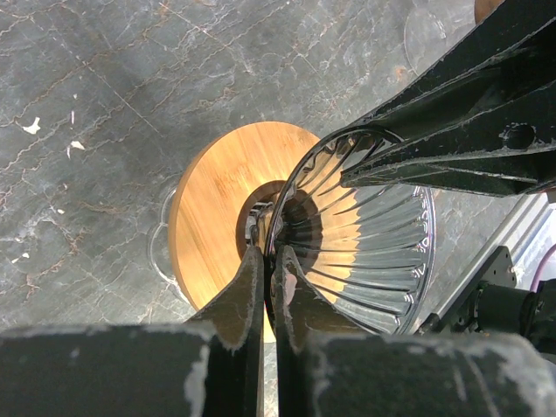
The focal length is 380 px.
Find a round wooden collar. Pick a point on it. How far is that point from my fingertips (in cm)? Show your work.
Where the fingertips would meet: pixel (271, 255), depth ≈ 14.9 cm
Round wooden collar: pixel (218, 185), depth ≈ 18.6 cm
Ahead = object depth − fingertip depth = 18.6 − 14.9 = 3.7 cm
Right of the fingertips ≈ -2.6 cm
Down from the fingertips ≈ -3.0 cm
Straight-line distance = √(ahead² + right² + down²) = √(3.7² + (-2.6)² + (-3.0)²) = 5.4 cm
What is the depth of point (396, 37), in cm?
41.1
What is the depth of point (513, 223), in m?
0.567
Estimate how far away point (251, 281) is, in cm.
10.5
